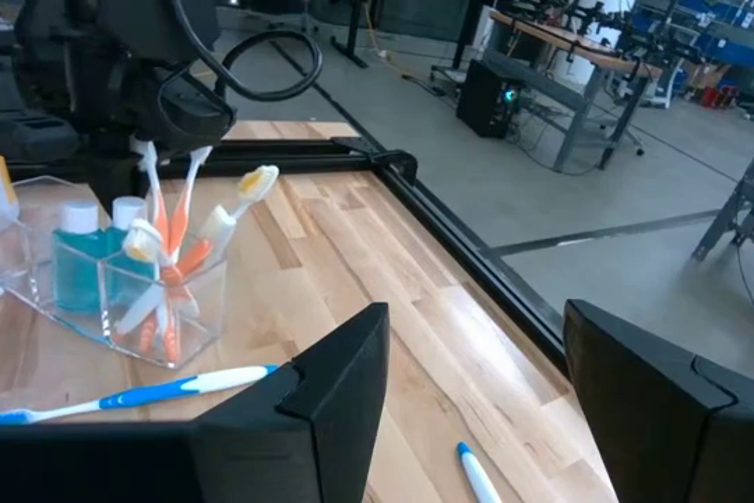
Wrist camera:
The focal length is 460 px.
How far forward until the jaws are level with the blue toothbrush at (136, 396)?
About 6.5 inches, forward only.
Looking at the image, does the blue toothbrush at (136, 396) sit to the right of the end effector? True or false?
false
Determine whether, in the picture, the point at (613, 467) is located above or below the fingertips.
The point at (613, 467) appears below the fingertips in the picture.
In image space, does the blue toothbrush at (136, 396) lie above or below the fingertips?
In the camera image, the blue toothbrush at (136, 396) is below the fingertips.
